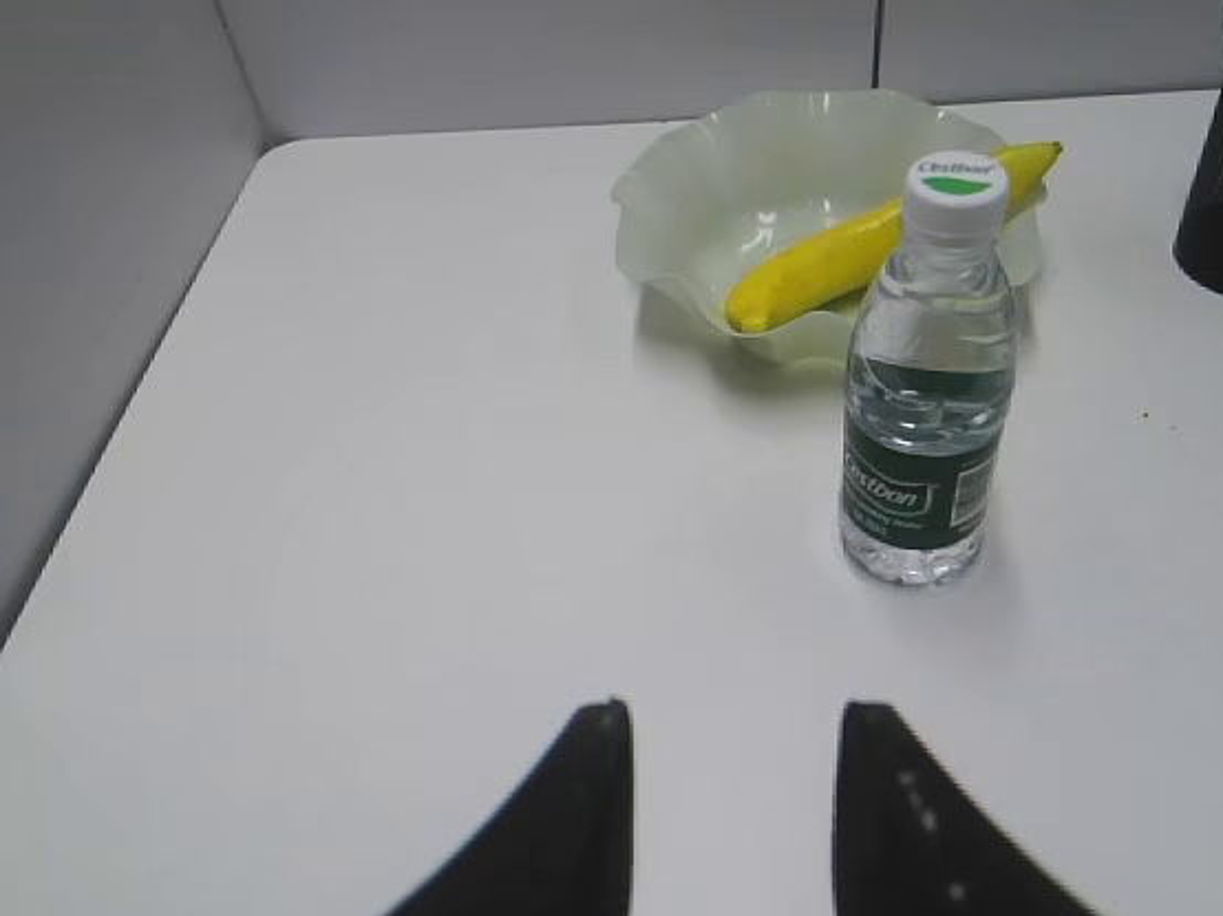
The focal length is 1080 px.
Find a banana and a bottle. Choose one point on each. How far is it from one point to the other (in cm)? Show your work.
Banana: pixel (842, 259), depth ≈ 53.9 cm
Bottle: pixel (934, 336), depth ≈ 35.0 cm
Offset in the image plane ≈ 6.5 cm
Depth offset = 53.9 − 35.0 = 18.9 cm
Total distance = √(offset in the image plane² + depth offset²) = √(6.5² + 18.9²) = 20.0 cm
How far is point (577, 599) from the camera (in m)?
0.442
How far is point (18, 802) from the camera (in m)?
0.393
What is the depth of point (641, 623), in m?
0.433
